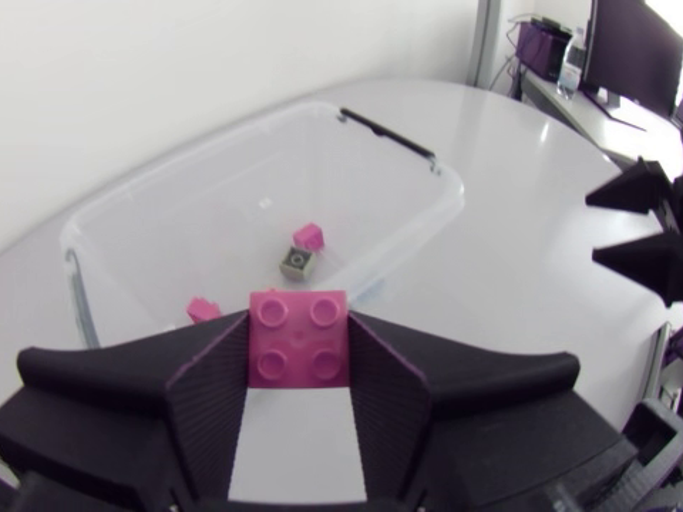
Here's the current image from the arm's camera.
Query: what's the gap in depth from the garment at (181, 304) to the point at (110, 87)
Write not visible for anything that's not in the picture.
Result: not visible
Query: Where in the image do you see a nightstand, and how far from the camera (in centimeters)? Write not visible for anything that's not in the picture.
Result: not visible
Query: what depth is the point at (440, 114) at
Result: About 66.9 centimeters.
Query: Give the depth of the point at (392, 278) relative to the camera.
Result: About 39.0 centimeters.
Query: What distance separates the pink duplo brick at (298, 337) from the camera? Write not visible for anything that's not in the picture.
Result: About 10.1 centimeters.
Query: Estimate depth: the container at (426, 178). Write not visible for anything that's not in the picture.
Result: About 25.6 centimeters.
